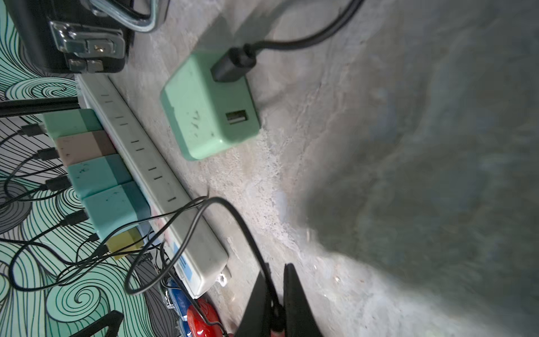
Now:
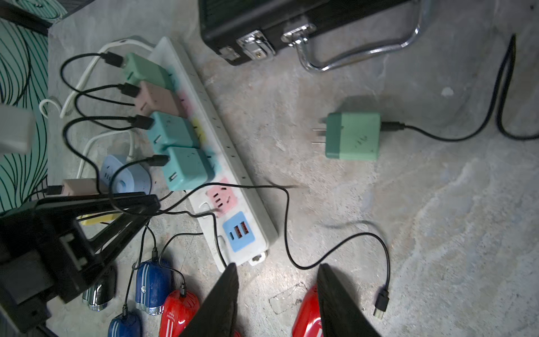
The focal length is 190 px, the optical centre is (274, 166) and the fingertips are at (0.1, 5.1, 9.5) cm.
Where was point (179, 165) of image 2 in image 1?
[91, 216]
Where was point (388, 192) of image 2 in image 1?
[301, 185]
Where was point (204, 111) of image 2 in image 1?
[119, 138]
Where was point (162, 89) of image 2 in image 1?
[83, 134]
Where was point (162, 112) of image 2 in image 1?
[75, 164]
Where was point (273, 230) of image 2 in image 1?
[216, 252]
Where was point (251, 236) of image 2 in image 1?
[188, 267]
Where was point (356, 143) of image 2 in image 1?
[194, 129]
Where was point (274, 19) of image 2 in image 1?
out of view
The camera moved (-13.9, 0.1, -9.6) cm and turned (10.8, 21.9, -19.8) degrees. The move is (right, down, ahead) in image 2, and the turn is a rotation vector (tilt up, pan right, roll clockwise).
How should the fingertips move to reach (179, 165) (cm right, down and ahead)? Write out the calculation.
Match in image 1: (91, 216)
Lens distortion: small
Without the rotation = (91, 216) rotated by (-10.8, -21.9, 19.8) degrees = (-198, 169)
Parallax in x = -198 − 179 = -377 px
Pixels from centre = -198 − 274 = -472 px
Depth = (focal length × move right − pixels from centre × move ahead) ÷ parallax = (190 × (-13.9) − (-472) × (-9.6)) ÷ (-377) = (-2641 − 4531.2) ÷ (-377) = -7172.2 ÷ (-377) = 19.0 cm
Right of the camera = (x − centre x) × depth ÷ focal length = (179 − 274) × 19.0 ÷ 190 = -9.5 cm
Down from the camera = (y − centre y) × depth ÷ focal length = (165 − 166) × 19.0 ÷ 190 = -0.1 cm
Offset = (right, down, depth) − fingertips = (-9.5, -0.1, 19.0) − (0.1, 5.1, 9.5) = (-9.6, -5.2, 9.5) cm
Between the fingers? no
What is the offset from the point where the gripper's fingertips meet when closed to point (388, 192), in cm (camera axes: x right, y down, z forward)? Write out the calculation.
Match in image 1: (301, 185)
Lens distortion: small
Without the rotation = (301, 185) rotated by (-10.8, -21.9, 19.8) degrees = (213, 219)
Parallax in x = 213 − 388 = -175 px
Pixels from centre = 213 − 274 = -61 px
Depth = (focal length × move right − pixels from centre × move ahead) ÷ parallax = (190 × (-13.9) − (-61) × (-9.6)) ÷ (-175) = (-2641 − 585.6) ÷ (-175) = -3226.6 ÷ (-175) = 18.4 cm
Right of the camera ≈ 11.1 cm
Down from the camera ≈ 2.4 cm
Offset = (right, down, depth) − fingertips = (11.1, 2.4, 18.4) − (0.1, 5.1, 9.5) = (11.0, -2.7, 8.9) cm
Between the fingers? no
